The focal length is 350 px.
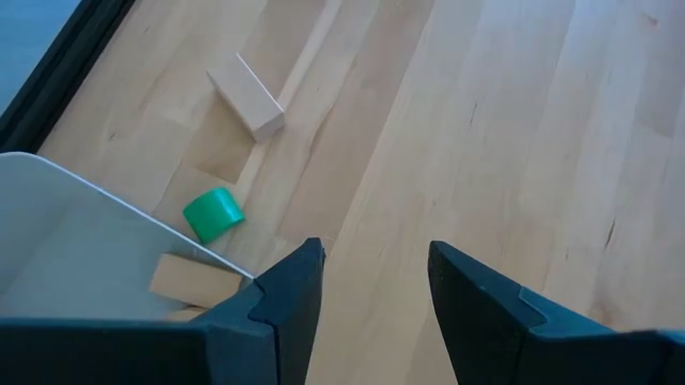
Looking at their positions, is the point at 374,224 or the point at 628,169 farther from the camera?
the point at 628,169

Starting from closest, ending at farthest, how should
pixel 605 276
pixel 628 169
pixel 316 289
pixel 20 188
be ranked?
pixel 316 289, pixel 20 188, pixel 605 276, pixel 628 169

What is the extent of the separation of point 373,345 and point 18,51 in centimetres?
37.0

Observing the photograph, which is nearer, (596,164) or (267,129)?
(267,129)

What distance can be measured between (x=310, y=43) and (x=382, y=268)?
0.21 meters

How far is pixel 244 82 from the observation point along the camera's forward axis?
0.27 metres

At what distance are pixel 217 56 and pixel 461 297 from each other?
0.30 meters

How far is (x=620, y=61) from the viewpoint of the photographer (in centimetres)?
36.6

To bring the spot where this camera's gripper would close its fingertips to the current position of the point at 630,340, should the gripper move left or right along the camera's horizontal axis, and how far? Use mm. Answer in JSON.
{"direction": "right", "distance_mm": 22}

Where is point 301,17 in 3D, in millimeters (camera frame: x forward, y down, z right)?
(324, -168, -42)

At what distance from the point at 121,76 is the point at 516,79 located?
364 mm

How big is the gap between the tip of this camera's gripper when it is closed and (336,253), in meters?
0.18

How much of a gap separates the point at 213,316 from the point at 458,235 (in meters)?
0.27

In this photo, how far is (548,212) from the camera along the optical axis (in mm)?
320

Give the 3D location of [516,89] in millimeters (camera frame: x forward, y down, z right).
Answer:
(341, -106, 169)

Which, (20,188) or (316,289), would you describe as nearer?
(316,289)

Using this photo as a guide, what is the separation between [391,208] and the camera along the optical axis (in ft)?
0.98

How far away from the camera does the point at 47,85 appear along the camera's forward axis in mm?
267

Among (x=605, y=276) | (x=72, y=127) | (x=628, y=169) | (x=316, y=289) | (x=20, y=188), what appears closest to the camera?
(x=316, y=289)

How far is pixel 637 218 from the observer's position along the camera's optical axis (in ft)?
1.09

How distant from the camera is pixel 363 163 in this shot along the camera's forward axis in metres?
0.30

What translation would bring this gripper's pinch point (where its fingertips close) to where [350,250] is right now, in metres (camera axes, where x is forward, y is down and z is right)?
(0.179, 0.026, -0.006)

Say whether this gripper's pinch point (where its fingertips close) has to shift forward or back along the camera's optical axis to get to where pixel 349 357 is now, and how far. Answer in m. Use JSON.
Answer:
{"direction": "forward", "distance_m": 0.162}

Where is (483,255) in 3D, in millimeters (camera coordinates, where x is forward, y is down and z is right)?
(303, 52, 121)

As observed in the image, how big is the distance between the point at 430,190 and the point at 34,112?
1.057ft

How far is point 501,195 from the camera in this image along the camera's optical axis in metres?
0.32

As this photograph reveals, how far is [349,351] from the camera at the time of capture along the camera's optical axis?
0.27m
